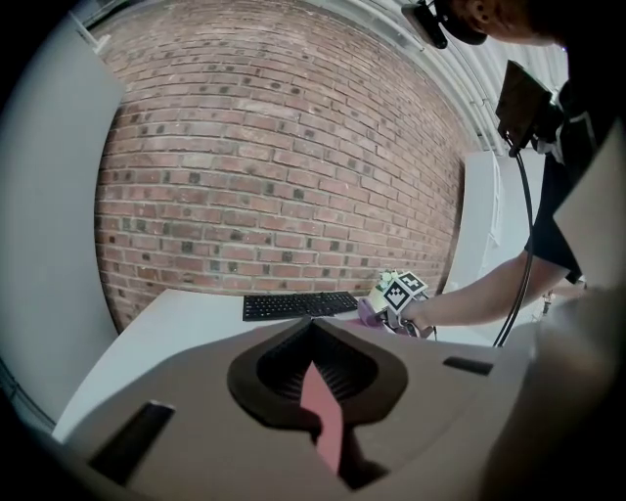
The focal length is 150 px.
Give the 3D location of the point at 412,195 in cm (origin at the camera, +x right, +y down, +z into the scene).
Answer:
(56.8, -29.7, 70.9)

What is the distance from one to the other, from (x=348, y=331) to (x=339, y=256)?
55.9cm

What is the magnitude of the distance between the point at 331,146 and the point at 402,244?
629mm

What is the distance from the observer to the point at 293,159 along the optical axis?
0.479 metres

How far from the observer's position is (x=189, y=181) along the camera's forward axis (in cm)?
38.1

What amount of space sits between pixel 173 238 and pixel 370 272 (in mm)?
849

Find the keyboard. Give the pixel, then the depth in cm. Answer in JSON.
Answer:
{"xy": [297, 306], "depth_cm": 48.7}

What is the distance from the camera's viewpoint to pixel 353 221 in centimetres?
61.5

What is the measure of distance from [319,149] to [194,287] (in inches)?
27.52

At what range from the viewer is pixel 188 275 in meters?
0.442

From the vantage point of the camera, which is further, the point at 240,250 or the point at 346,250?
the point at 346,250

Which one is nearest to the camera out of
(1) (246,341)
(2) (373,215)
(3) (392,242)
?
(1) (246,341)

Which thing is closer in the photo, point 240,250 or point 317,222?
point 240,250

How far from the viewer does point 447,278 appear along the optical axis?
3.669 feet

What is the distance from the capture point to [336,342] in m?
0.076

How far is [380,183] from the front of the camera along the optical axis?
621mm

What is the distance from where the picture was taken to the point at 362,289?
0.721 metres

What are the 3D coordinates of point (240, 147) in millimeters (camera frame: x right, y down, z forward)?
(-237, -338, 410)
